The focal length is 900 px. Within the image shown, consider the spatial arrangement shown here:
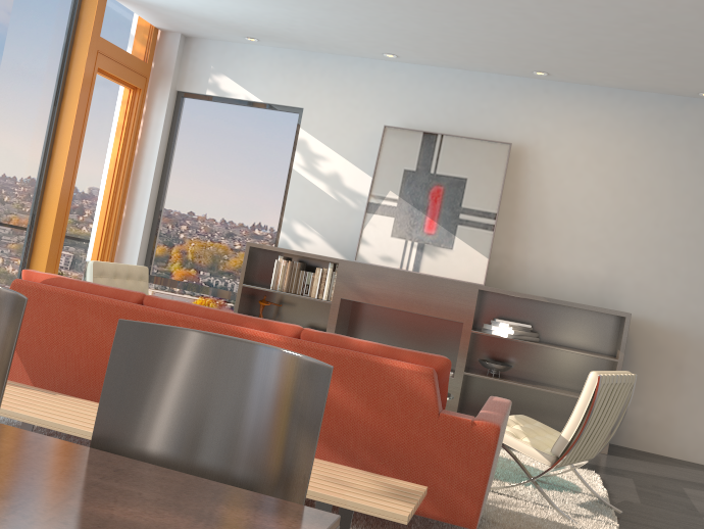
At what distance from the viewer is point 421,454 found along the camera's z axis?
3791 mm

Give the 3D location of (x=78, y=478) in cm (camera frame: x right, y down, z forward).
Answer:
(-48, 38, 159)

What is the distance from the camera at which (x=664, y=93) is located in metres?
8.20

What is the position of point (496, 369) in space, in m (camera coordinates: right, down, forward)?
(1.23, 0.89, 7.89)

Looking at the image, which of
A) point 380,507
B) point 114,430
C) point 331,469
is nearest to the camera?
point 114,430

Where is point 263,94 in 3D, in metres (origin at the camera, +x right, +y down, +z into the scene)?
(-0.89, -1.72, 9.05)

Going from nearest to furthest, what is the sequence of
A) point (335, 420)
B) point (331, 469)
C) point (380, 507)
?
point (380, 507), point (331, 469), point (335, 420)

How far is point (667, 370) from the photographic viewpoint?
816cm

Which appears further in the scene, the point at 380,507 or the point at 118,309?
the point at 118,309

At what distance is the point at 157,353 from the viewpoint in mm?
1933

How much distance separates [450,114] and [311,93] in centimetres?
140

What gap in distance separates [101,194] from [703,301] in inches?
223

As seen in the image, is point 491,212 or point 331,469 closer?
point 331,469

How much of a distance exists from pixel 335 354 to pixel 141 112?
600cm

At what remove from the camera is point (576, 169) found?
27.5 feet

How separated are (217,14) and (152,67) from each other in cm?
146

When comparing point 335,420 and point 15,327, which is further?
point 335,420

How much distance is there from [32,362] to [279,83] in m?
5.39

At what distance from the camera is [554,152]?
842cm

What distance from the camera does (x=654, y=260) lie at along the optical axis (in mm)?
8208

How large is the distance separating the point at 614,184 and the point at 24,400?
6.05 meters

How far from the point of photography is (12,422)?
15.1ft

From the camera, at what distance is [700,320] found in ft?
26.6
